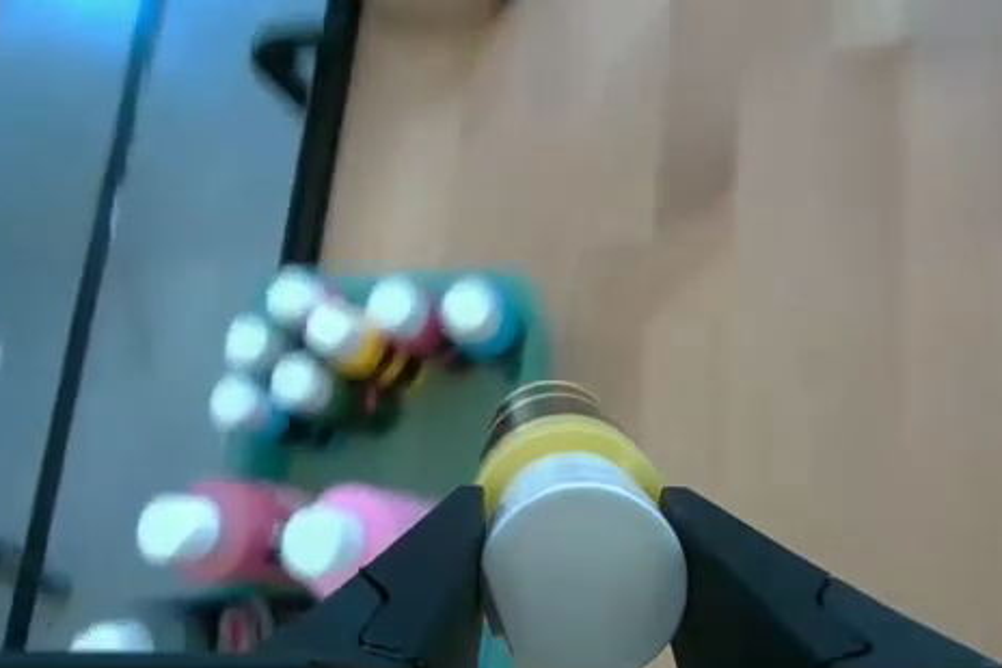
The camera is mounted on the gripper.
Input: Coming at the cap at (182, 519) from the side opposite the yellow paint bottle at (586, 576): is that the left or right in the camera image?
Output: left
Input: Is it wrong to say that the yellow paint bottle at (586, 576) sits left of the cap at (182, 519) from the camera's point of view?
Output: yes
